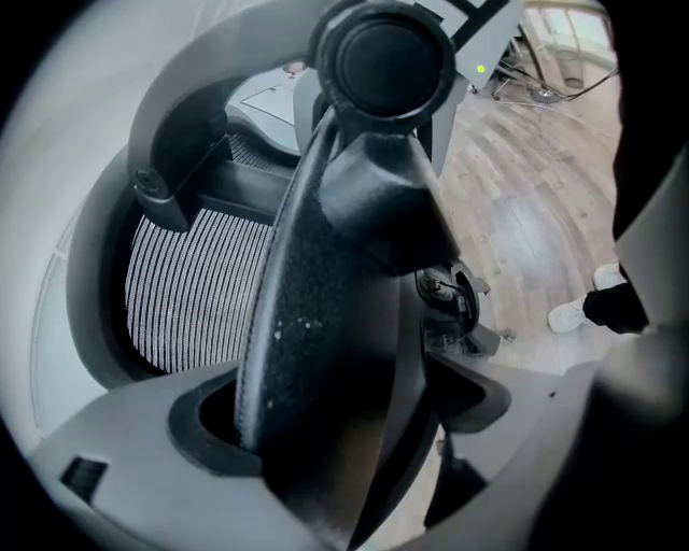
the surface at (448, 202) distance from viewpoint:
984mm
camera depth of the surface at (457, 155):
974mm
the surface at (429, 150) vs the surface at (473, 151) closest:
the surface at (429, 150)
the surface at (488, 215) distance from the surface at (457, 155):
658mm
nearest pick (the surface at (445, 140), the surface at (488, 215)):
the surface at (445, 140)
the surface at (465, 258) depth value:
830mm
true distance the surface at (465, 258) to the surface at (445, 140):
949mm
